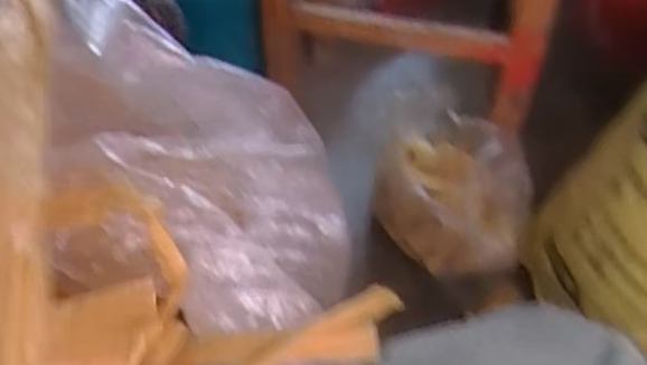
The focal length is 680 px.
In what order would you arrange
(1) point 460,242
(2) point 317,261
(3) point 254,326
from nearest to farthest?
(3) point 254,326
(2) point 317,261
(1) point 460,242

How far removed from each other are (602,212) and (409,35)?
285 mm

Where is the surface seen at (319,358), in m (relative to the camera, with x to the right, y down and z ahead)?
(-0.002, 0.096, 0.370)

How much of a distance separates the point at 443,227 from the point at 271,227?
36.3cm

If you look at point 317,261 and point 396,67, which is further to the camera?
point 396,67

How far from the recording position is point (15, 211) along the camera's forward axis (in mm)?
211

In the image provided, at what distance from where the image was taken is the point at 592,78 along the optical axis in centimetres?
127.5

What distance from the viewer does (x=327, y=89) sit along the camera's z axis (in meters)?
1.061

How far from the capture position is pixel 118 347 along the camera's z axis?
1.090ft

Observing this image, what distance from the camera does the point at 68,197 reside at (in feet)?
1.226

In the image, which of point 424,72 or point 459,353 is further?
point 424,72

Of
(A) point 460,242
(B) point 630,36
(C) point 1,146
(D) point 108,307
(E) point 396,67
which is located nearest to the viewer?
(C) point 1,146

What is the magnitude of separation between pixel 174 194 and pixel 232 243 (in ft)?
0.141

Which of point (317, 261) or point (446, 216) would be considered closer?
point (317, 261)

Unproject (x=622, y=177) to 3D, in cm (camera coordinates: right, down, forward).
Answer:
(28.2, -0.5, 63.8)

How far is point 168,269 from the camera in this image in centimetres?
36.4

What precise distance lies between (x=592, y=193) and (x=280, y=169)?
39.1cm

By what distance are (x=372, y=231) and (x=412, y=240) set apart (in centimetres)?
10.0

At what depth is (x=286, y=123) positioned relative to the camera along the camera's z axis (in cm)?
46.0

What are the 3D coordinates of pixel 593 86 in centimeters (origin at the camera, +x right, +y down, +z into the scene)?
(51.3, -18.1, 128.6)

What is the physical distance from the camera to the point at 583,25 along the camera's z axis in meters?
1.159

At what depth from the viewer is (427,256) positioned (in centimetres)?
78.5

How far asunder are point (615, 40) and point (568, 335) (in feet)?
3.166
